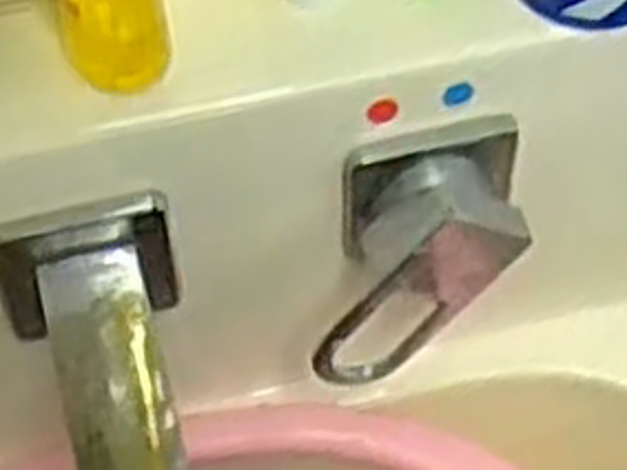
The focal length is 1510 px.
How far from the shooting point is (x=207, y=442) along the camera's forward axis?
1.925 ft

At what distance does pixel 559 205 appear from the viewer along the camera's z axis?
0.670 m

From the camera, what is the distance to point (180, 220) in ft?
1.879

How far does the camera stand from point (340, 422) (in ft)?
1.930

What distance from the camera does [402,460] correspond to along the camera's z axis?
22.87 inches

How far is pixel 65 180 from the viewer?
578mm

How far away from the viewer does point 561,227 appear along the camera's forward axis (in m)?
0.668

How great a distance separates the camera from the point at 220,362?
0.587 meters

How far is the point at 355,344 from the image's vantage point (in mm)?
533

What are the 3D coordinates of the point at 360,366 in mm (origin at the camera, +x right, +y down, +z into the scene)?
(17, 47, 538)

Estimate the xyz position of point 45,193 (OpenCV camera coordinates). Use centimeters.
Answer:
(-10.3, -1.6, 58.2)
